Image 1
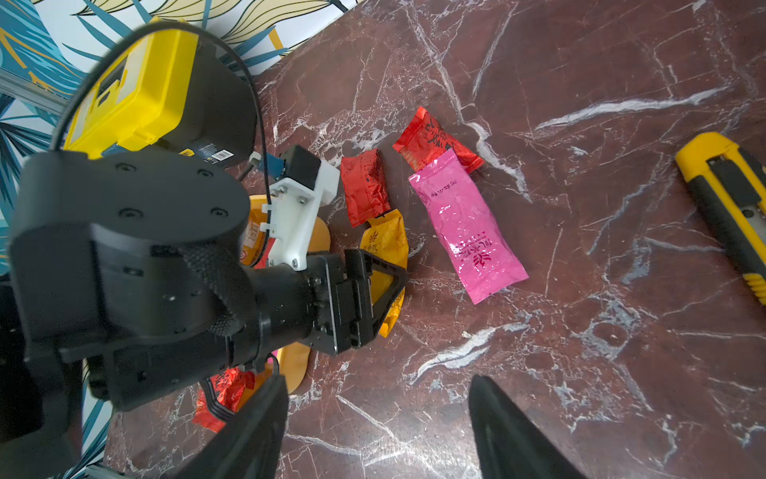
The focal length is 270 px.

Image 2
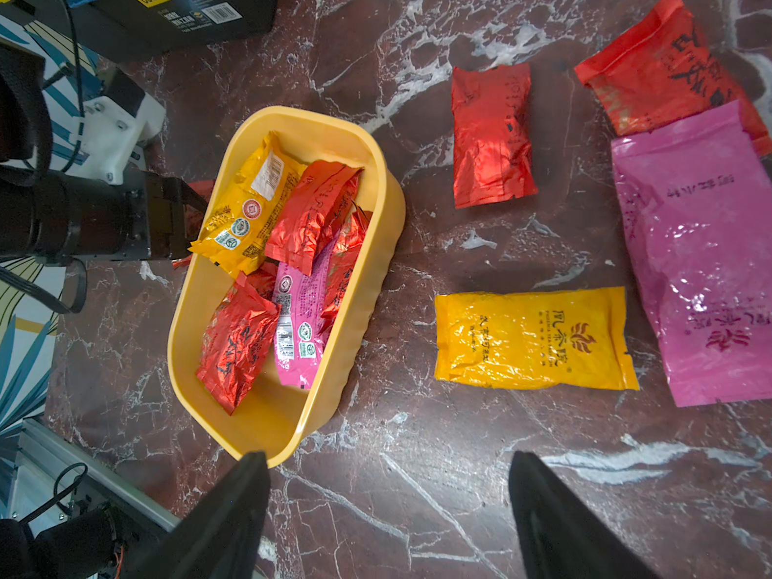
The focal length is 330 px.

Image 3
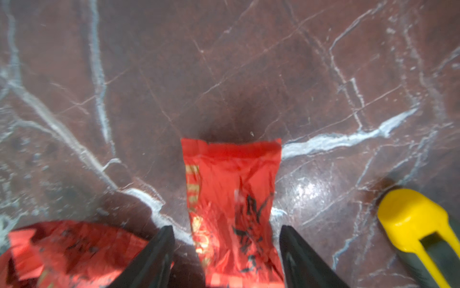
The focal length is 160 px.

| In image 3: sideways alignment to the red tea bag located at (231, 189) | 3mm to the right |
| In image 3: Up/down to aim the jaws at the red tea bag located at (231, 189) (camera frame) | Up |
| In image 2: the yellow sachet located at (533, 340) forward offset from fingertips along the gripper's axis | 98mm |
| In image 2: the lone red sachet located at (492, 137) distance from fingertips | 198mm |
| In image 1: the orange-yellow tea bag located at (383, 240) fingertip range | 186mm |
